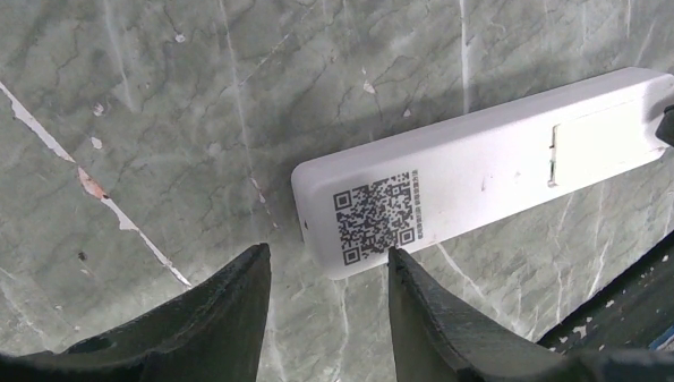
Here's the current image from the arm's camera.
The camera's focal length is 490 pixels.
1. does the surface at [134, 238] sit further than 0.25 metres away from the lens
No
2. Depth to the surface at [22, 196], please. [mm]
131 millimetres
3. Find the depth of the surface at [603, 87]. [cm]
17.3 centimetres
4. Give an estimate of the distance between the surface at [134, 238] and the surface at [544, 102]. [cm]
14.1 centimetres
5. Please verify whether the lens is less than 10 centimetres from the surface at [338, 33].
No
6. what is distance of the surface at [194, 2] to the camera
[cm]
13.0 centimetres
